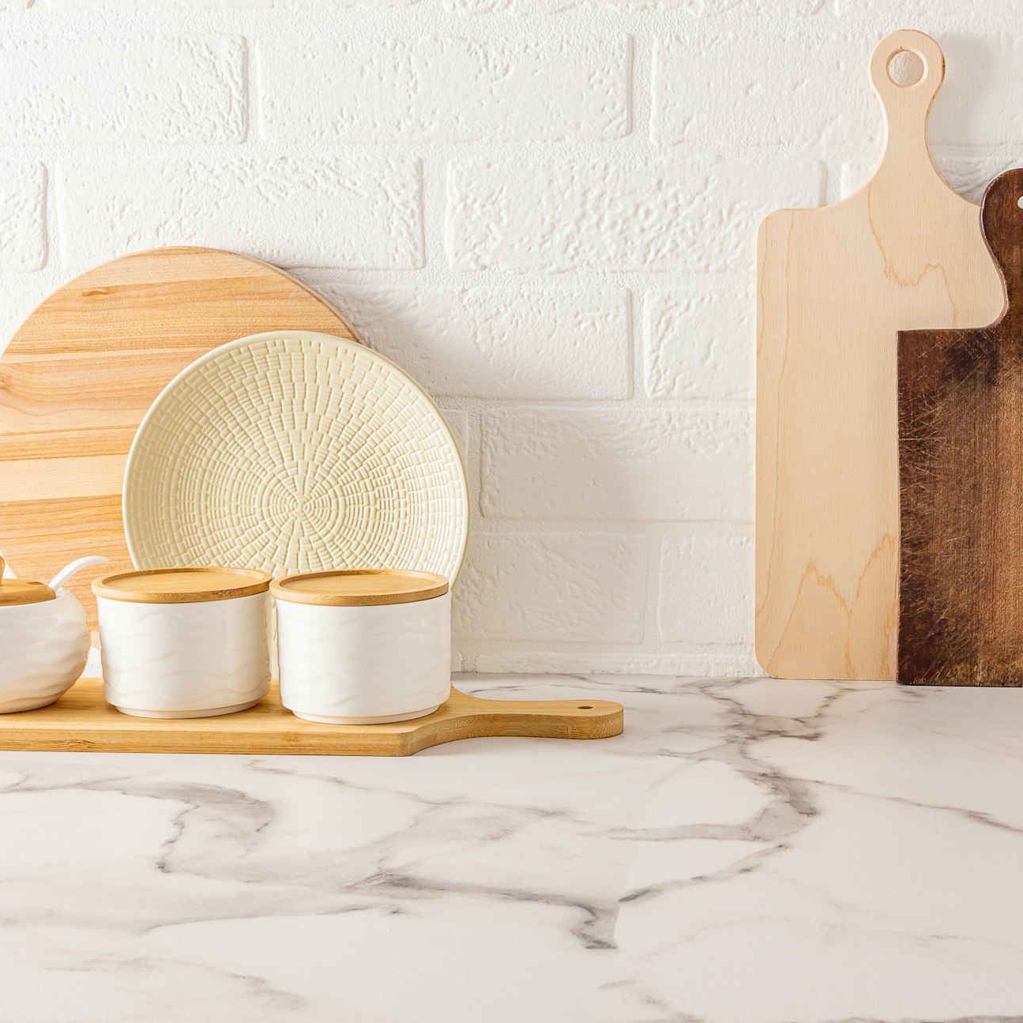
Input: how wide would u say the cream textured plate at pixel (295,463) is
No need to be exact. Tell me briefly.
Output: Looks like 8 inches.
Input: The cream textured plate at pixel (295,463) and the bamboo lid on jar at pixel (359,588): which one is nearer to the camera? Tell me briefly.
Output: The bamboo lid on jar is the nearer one.
Input: Longest side of the bamboo lid on jar at pixel (359,588) — how long? No need to be exact. Tell me briefly.
Output: Somewhere around 4 inches.
